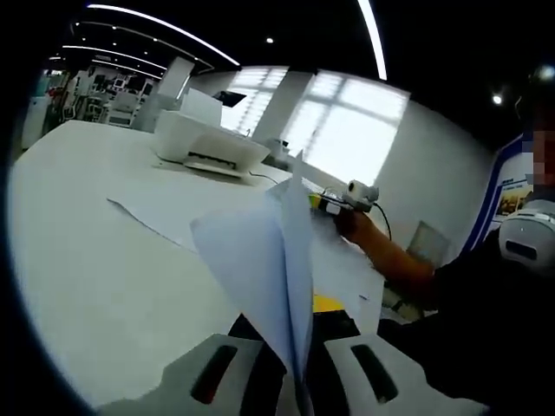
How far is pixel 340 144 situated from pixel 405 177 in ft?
3.501

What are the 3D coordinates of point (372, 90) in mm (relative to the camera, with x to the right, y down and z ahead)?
(1309, -1864, 2248)

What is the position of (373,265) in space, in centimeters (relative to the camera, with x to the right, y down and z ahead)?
(22.9, 15.9, 44.8)

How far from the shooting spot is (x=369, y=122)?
7.580ft

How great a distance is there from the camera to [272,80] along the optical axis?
312.2 cm

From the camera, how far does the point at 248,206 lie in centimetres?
45.0

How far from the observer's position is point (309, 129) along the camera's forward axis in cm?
277.5

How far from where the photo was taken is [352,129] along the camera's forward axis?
8.026ft

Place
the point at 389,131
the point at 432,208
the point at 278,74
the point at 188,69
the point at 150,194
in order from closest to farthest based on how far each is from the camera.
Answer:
1. the point at 150,194
2. the point at 432,208
3. the point at 389,131
4. the point at 278,74
5. the point at 188,69

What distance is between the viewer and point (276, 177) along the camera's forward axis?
1144 mm

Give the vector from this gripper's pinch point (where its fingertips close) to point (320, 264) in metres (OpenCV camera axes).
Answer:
(0.060, 0.057, 0.207)

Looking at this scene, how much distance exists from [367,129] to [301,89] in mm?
1424

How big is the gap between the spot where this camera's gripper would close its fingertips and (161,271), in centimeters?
13.4

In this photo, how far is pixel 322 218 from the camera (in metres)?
0.458

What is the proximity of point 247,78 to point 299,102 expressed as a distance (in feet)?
5.952

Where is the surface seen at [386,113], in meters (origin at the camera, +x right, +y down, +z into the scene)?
(1.431, -1.408, 2.177)

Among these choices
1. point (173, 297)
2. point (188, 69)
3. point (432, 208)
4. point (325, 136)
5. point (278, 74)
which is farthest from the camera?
point (188, 69)

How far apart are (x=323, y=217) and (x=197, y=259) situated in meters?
0.330

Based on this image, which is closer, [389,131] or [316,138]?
[389,131]

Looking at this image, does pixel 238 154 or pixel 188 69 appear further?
pixel 188 69

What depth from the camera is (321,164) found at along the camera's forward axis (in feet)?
8.817

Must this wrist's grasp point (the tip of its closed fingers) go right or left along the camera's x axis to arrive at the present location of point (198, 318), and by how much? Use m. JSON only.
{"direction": "left", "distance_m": 0.079}

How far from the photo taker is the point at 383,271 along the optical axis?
406 mm

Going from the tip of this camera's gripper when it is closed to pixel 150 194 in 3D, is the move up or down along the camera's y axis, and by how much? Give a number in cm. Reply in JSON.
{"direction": "up", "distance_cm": 7.4}

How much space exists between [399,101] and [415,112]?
0.990 ft

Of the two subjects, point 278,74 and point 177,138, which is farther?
point 278,74

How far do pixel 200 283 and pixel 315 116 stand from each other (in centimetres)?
304.9
